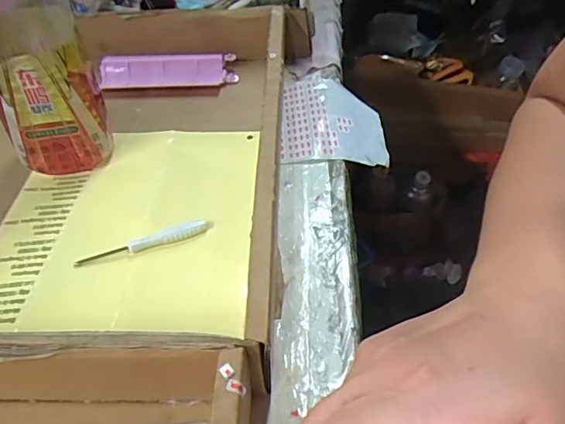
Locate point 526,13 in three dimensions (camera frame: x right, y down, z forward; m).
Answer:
(0.531, -0.432, 1.104)

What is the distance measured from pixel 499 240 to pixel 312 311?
12.3 centimetres

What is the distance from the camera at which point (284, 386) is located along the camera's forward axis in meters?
0.276

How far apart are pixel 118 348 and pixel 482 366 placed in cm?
15.8

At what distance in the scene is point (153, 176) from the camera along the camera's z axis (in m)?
0.375

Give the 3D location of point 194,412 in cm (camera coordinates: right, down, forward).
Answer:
(-4.5, 10.2, 26.0)

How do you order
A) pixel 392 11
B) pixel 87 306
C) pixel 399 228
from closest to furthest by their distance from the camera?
pixel 87 306
pixel 392 11
pixel 399 228

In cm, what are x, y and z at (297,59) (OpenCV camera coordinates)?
(1.5, -14.7, 49.1)

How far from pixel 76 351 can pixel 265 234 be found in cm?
10.9

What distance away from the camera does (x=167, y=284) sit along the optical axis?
31.1cm

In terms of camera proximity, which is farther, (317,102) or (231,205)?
(317,102)

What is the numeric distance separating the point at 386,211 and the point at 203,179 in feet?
2.273

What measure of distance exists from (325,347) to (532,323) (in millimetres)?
138

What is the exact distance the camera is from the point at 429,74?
0.926 metres

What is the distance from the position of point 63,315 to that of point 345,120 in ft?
0.877

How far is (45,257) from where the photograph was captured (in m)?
0.317

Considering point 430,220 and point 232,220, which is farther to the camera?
point 430,220

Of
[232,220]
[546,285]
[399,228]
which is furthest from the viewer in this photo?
[399,228]

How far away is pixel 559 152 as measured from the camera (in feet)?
0.878

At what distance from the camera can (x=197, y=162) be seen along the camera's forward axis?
39.2 centimetres

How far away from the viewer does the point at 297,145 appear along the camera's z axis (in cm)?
41.4

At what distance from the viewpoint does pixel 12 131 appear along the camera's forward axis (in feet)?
1.161

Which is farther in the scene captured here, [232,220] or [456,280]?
[456,280]
